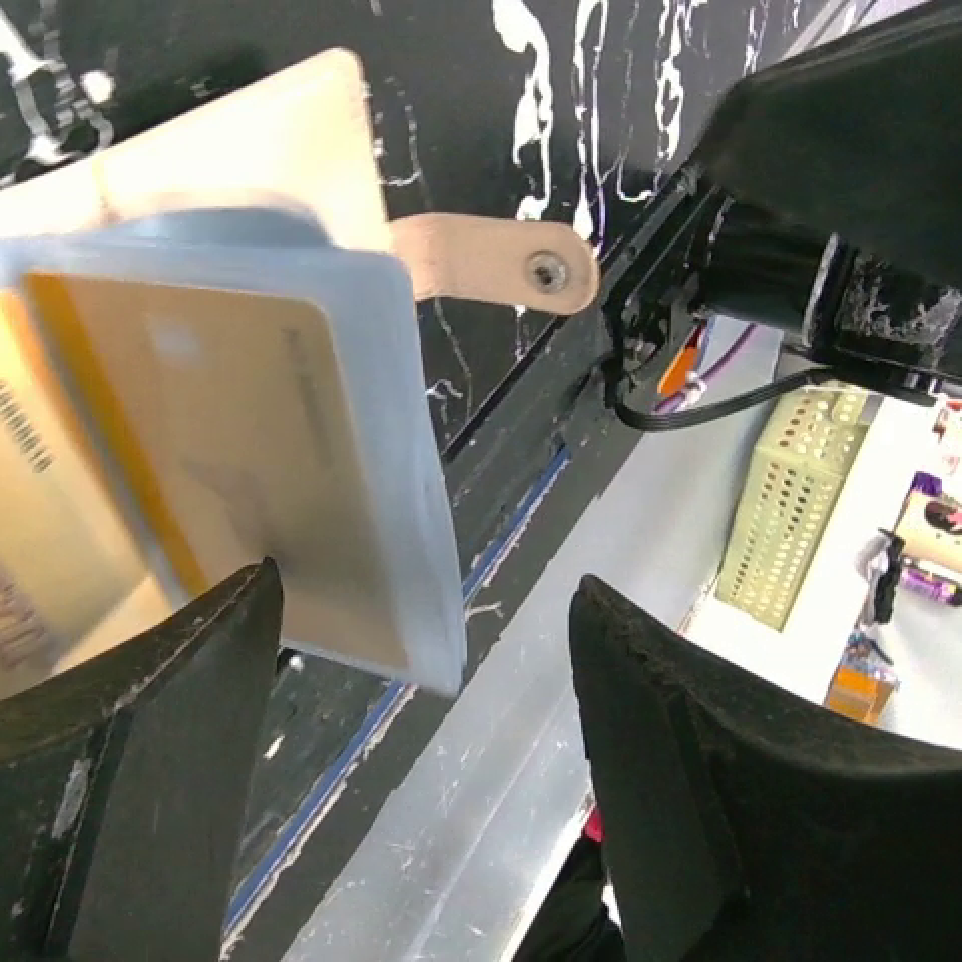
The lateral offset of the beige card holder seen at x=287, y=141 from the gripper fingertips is 2.6 centimetres to the left.
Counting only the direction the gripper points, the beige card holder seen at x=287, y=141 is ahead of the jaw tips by 6.6 centimetres.
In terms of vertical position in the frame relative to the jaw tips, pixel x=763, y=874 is further down.
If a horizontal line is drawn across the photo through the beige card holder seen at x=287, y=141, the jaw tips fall below it.
